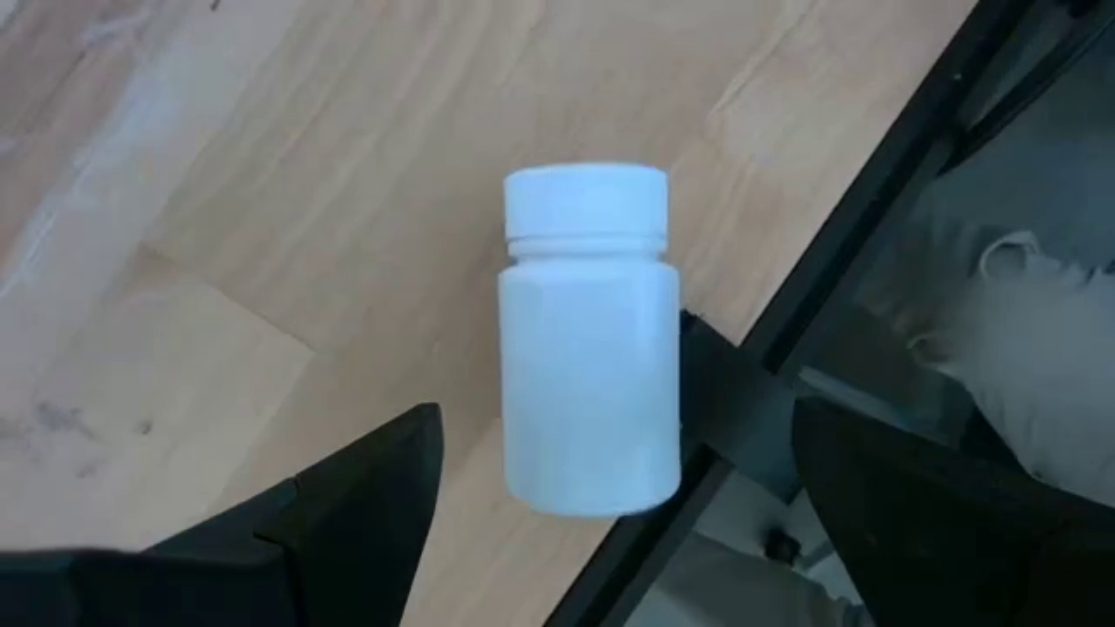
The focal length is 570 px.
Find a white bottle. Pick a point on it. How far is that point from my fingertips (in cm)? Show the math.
Where the fingertips would meet: at (614, 417), depth ≈ 11.0 cm
White bottle: at (589, 303), depth ≈ 11.0 cm
Forward = object depth − fingertip depth = 11.0 − 11.0 = 0.0 cm
Right of the fingertips ≈ -0.5 cm
Down from the fingertips ≈ -2.2 cm
Straight-line distance = √(forward² + right² + down²) = √(0.0² + (-0.5)² + (-2.2)²) = 2.3 cm
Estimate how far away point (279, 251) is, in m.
0.14
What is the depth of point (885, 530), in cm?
8.0
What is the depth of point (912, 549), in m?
0.07
